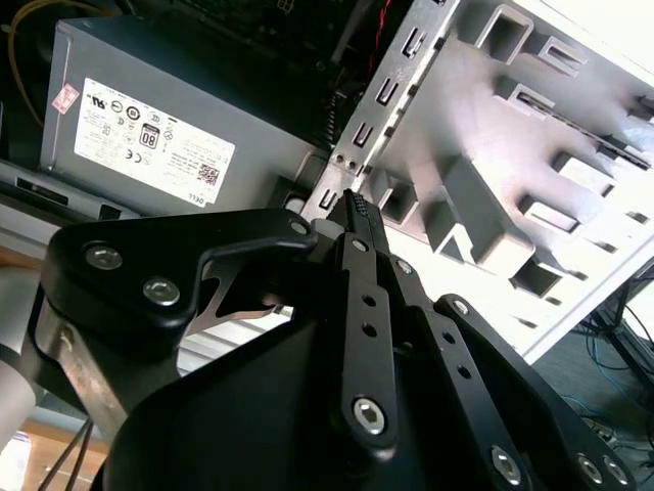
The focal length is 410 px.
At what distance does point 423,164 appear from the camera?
0.37 m

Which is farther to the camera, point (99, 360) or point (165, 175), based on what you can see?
point (165, 175)

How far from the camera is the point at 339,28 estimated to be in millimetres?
303

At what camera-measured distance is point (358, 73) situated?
7.47 inches

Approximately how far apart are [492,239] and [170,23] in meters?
0.26

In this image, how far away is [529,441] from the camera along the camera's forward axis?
8.8cm

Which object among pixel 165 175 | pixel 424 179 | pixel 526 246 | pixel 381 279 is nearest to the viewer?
pixel 381 279

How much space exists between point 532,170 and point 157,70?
31.9 centimetres

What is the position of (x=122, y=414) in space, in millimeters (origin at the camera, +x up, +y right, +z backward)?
(-28, -34, -66)

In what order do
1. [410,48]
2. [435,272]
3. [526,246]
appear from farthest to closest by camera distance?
[435,272] → [526,246] → [410,48]

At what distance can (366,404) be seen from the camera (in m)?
0.07

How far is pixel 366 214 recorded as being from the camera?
5.97 inches

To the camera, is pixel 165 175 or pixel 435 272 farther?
pixel 435 272

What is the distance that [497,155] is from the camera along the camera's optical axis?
35.8 cm

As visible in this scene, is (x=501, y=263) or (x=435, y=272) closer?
(x=501, y=263)

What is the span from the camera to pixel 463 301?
0.12 m

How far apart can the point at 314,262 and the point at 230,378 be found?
0.05 meters

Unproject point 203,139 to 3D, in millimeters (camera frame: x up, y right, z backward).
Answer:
(53, -63, -207)

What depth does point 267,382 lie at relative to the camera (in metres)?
0.07

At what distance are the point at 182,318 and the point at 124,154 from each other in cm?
17.1

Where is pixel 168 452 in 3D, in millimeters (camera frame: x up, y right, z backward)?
(-28, -21, -54)

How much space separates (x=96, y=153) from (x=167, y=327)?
180 millimetres
